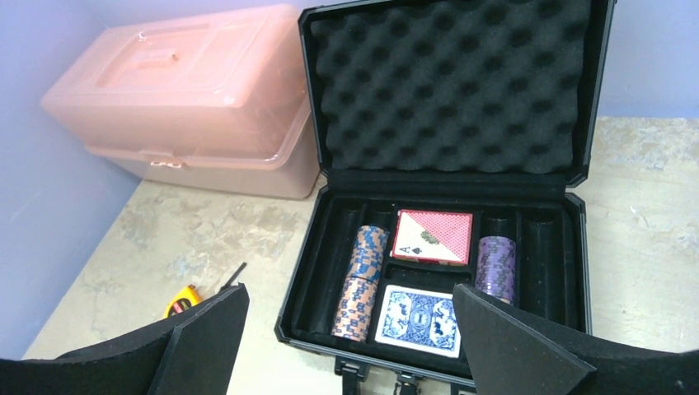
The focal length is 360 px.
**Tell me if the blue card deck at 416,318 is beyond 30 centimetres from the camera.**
yes

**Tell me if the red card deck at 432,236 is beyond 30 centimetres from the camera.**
yes

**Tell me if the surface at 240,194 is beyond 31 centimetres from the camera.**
yes

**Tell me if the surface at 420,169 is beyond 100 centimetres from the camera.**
no

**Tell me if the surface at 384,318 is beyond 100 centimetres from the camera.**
no

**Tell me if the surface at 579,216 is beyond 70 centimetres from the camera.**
no

